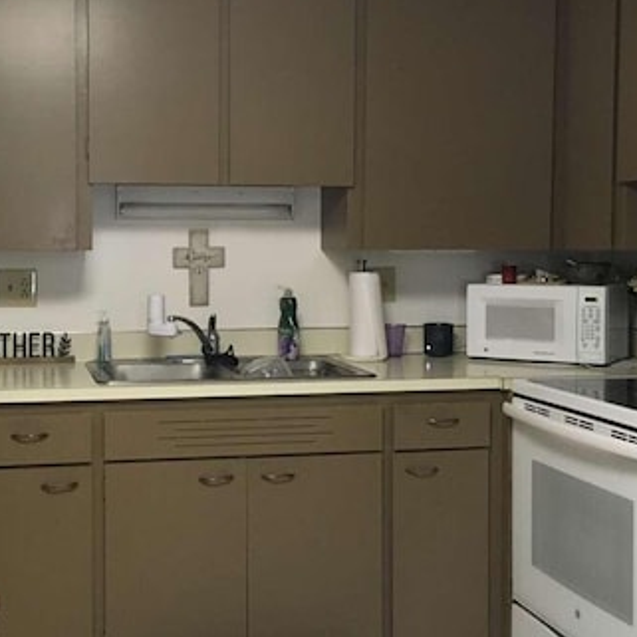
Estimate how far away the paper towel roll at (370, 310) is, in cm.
340.6
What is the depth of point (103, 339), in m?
3.334
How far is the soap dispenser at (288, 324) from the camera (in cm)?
345.9
